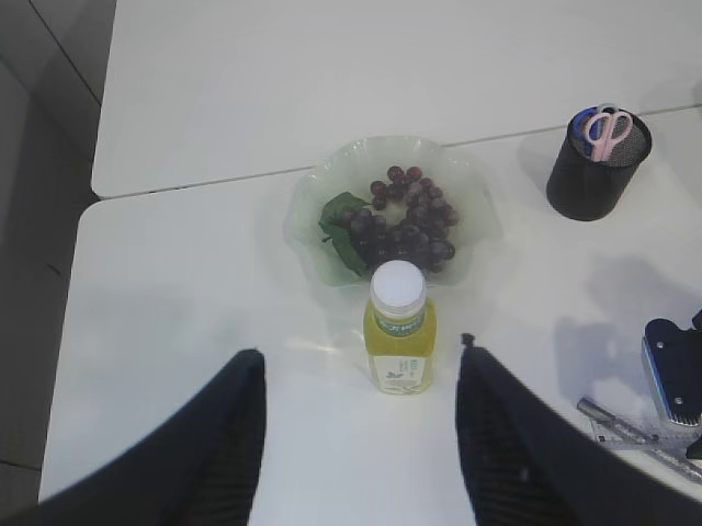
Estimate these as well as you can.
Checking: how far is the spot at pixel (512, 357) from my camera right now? The camera is 56.0 cm from the spot at pixel (512, 357).
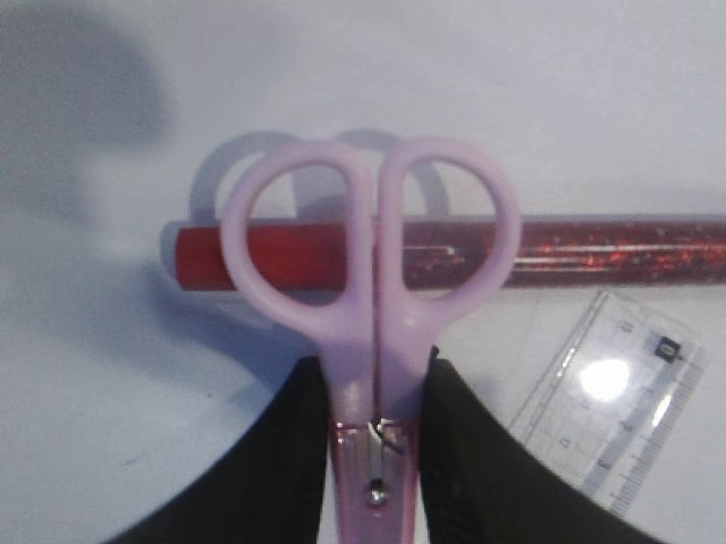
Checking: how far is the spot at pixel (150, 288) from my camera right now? The camera is 11.5 cm from the spot at pixel (150, 288).
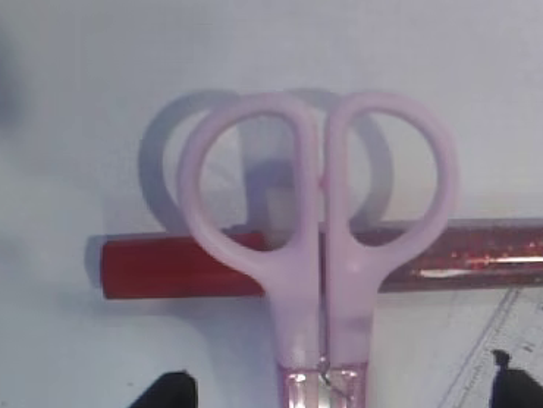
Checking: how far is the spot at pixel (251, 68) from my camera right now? The camera is 15.5 cm from the spot at pixel (251, 68).
